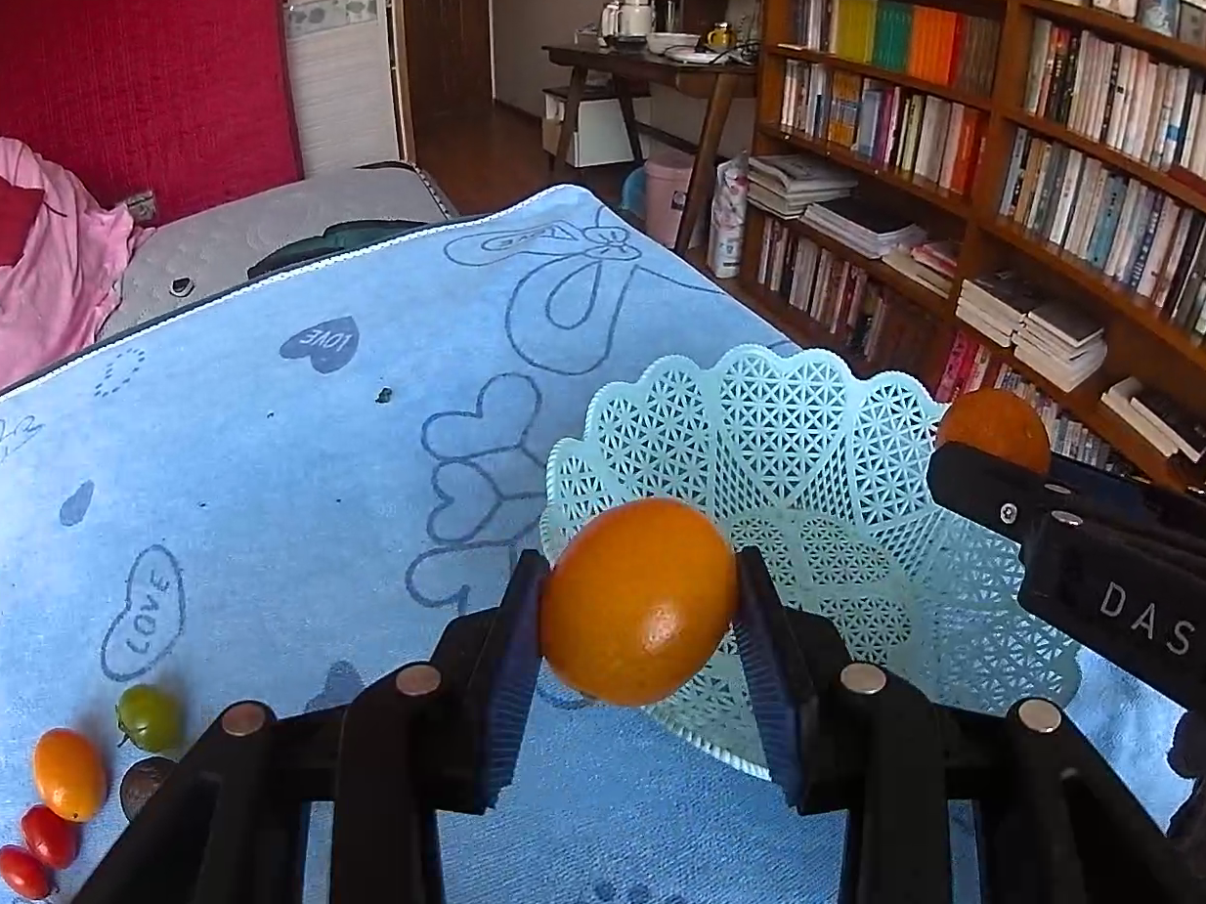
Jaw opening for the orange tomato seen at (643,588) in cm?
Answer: 3.4
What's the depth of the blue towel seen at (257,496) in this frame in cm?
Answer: 27.5
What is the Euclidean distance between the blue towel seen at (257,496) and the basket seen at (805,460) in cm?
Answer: 28.9
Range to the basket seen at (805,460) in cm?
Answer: 28.9
